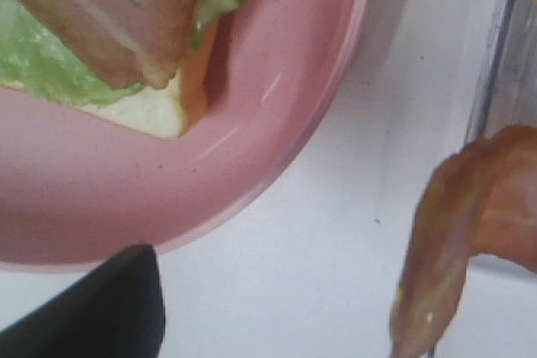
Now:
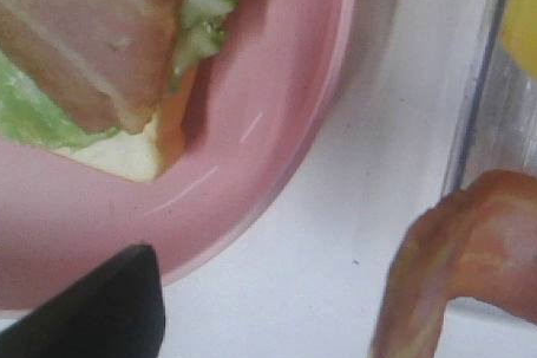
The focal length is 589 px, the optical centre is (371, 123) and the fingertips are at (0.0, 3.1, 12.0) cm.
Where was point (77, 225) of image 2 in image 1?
[104, 183]
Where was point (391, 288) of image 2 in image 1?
[418, 228]
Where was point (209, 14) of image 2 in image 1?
out of view
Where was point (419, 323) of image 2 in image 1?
[445, 268]
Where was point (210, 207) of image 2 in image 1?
[233, 166]
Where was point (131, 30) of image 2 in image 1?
out of view
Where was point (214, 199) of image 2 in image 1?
[236, 158]
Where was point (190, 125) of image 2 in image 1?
[212, 84]
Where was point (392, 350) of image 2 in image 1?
[419, 292]
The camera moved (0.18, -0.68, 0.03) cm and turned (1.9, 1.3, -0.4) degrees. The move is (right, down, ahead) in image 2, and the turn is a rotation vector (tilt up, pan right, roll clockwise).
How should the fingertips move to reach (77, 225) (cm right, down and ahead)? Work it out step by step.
Match in image 1: (104, 183)
Lens distortion: small
Without the rotation = (104, 183) rotated by (-1.9, -1.3, 0.4) degrees = (86, 202)
Parallax in y = 202 - 225 = -23 px
Pixels from centre = 202 - 123 = 79 px
Depth = (focal length * move down - pixels from centre * move ahead) / parallax = (589 * (-0.68) - 79 * 0.03) / (-23) = (-400.52 - 2.37) / (-23) = -402.89 / (-23) = 17.5 cm
Right of the camera = (x - centre x) * depth / focal length = (77 - 371) * 17.5 / 589 = -8.7 cm
Down from the camera = (y - centre y) * depth / focal length = (225 - 123) * 17.5 / 589 = 3.0 cm
From the fingertips = (right, down, depth) - fingertips = (-8.7, 3.0, 17.5) - (0.0, 3.1, 12.0) = (-8.7, -0.1, 5.5) cm
Between the fingers? no
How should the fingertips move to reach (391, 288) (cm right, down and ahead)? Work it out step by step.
Match in image 1: (418, 228)
Lens distortion: small
Without the rotation = (418, 228) rotated by (-1.9, -1.3, 0.4) degrees = (404, 248)
Parallax in y = 248 - 288 = -40 px
Pixels from centre = 248 - 123 = 125 px
Depth = (focal length * move down - pixels from centre * move ahead) / parallax = (589 * (-0.68) - 125 * 0.03) / (-40) = (-400.52 - 3.75) / (-40) = -404.27 / (-40) = 10.1 cm
Right of the camera = (x - centre x) * depth / focal length = (391 - 371) * 10.1 / 589 = 0.3 cm
Down from the camera = (y - centre y) * depth / focal length = (288 - 123) * 10.1 / 589 = 2.8 cm
From the fingertips = (right, down, depth) - fingertips = (0.3, 2.8, 10.1) - (0.0, 3.1, 12.0) = (0.3, -0.3, -1.9) cm
Between the fingers? yes
